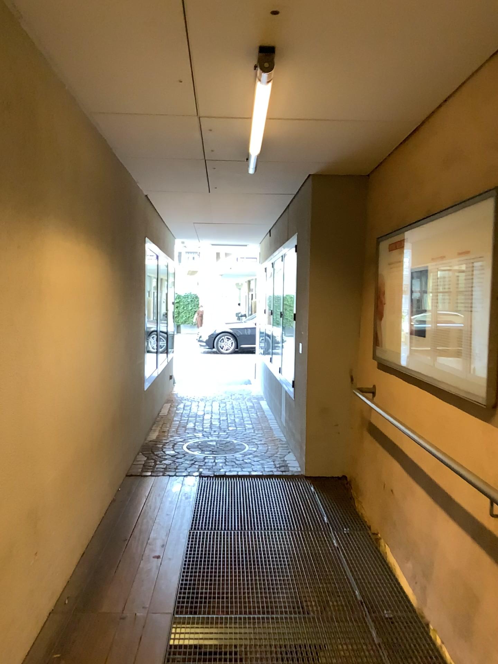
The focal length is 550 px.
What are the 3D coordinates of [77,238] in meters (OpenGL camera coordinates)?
(-0.95, 0.50, -3.06)

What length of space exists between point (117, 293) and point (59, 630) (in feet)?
7.71

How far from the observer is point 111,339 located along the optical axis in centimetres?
402

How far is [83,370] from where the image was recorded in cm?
319

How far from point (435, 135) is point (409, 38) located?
0.90m

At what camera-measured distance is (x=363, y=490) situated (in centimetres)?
411

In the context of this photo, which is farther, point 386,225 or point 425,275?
point 386,225

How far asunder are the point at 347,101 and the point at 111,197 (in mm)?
1838

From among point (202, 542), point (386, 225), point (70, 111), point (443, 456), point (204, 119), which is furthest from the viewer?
point (386, 225)

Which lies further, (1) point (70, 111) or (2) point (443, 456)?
(1) point (70, 111)

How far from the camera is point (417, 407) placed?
3.15m

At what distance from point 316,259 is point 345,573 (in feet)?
8.54

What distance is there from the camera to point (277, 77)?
2.57 metres

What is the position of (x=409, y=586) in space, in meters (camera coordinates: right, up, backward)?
(0.84, -1.35, -2.91)

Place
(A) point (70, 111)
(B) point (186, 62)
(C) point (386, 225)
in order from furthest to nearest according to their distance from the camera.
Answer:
(C) point (386, 225) > (A) point (70, 111) > (B) point (186, 62)

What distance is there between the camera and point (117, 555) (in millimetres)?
3246

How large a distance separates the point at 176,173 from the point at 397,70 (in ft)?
8.30

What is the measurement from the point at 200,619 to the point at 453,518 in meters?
1.29

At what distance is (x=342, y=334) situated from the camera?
4715 mm

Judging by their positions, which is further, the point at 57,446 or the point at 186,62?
the point at 57,446

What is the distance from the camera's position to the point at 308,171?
15.0 feet

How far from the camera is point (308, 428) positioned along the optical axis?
4758mm

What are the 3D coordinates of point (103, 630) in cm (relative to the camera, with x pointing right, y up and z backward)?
(-67, -137, -252)
